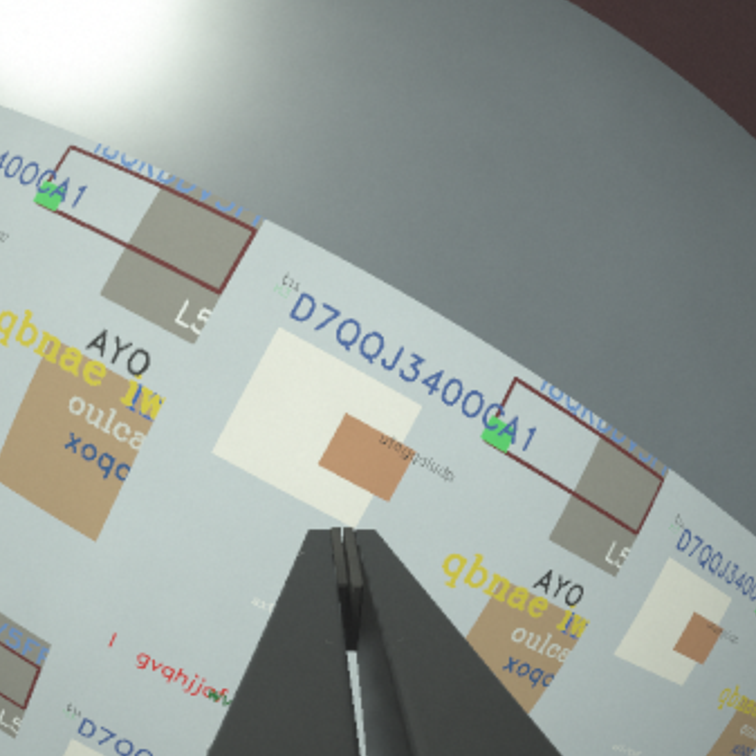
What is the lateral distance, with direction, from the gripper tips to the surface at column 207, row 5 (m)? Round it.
0.04 m left

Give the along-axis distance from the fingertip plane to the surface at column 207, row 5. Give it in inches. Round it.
4 in

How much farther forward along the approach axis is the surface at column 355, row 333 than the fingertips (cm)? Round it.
6 cm

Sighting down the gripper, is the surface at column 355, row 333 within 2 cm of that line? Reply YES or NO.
NO

